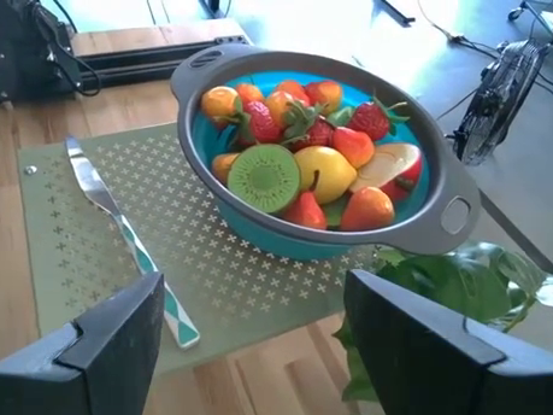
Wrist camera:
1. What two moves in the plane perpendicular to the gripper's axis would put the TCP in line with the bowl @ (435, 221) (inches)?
Right by 4.7 inches / down by 1.2 inches.
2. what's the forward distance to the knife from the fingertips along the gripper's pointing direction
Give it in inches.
About 8.8 inches.
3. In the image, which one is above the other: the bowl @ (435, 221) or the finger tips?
The bowl @ (435, 221).
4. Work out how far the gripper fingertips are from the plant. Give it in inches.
About 7.4 inches.
